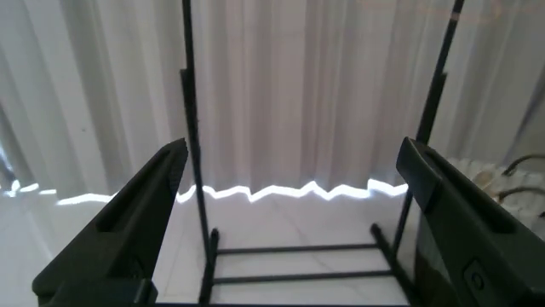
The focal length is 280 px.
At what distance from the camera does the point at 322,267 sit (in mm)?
1073

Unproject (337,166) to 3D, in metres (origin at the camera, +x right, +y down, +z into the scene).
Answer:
(0.379, 0.063, 1.533)

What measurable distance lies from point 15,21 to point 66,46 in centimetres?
18.2

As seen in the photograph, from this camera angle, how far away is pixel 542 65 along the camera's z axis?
1.360m

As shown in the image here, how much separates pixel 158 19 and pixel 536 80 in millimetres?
1831

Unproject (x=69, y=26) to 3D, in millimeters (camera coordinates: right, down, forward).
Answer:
(-786, -510, 1087)

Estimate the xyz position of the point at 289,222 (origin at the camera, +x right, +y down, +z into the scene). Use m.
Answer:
(0.094, 0.311, 1.293)

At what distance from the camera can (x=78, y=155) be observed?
1.349 meters

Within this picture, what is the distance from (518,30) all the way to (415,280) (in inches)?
48.91

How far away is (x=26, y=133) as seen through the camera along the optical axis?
129.0 cm

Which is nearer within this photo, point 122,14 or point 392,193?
point 122,14

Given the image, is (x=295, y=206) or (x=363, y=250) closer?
(x=363, y=250)

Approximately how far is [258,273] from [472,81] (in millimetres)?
1373

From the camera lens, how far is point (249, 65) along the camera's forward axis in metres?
1.249

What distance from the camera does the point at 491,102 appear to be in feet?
4.702

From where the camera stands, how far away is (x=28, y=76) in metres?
1.166

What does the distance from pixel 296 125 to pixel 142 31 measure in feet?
2.619

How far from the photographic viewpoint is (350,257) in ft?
3.655

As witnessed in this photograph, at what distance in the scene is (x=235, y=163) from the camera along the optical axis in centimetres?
146.9

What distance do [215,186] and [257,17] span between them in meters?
0.859

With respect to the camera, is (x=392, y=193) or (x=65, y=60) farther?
(x=392, y=193)
